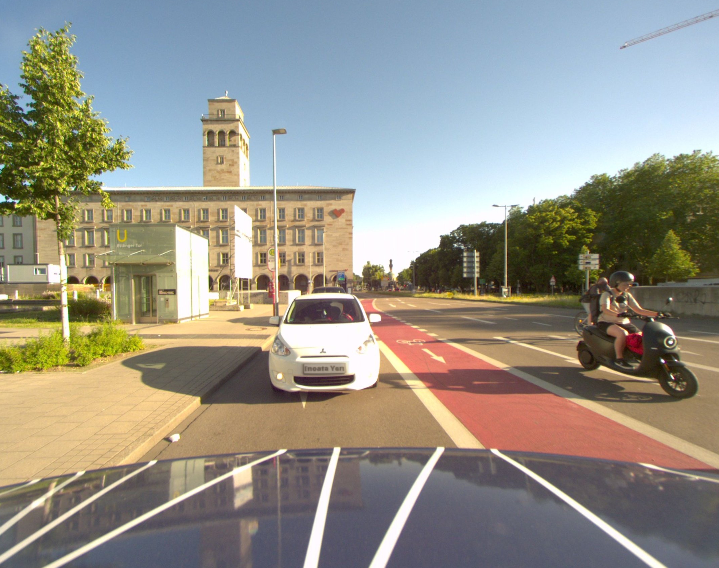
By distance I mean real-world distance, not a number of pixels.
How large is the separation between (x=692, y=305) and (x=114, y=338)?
757 inches

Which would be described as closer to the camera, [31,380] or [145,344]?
[31,380]

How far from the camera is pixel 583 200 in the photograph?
72.0 m

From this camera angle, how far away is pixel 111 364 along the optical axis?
619 centimetres

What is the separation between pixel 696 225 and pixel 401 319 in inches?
2669

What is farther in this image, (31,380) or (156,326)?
(156,326)

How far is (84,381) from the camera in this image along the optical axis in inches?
197

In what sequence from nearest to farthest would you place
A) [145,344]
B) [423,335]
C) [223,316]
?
[145,344] → [423,335] → [223,316]

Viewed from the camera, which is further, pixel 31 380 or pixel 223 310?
pixel 223 310

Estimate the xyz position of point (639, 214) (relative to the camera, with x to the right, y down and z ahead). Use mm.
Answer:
(47678, -11778, 56889)

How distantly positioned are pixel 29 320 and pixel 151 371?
41.3 ft

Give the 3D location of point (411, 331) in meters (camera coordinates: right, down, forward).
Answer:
(1.83, 1.74, 11.21)

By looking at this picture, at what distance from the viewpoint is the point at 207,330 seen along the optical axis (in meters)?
11.4

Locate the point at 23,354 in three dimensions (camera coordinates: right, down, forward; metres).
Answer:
(-6.31, 1.33, 5.23)

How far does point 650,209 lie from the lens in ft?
187

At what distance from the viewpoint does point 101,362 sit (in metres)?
5.99

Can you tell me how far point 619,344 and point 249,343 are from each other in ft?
27.0

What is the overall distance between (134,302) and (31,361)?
8311 millimetres

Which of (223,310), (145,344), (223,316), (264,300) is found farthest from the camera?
(264,300)

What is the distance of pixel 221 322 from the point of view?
14012 millimetres

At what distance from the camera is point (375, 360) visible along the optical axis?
4.37m

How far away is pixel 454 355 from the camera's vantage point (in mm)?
7353

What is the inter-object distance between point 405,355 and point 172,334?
26.6 feet
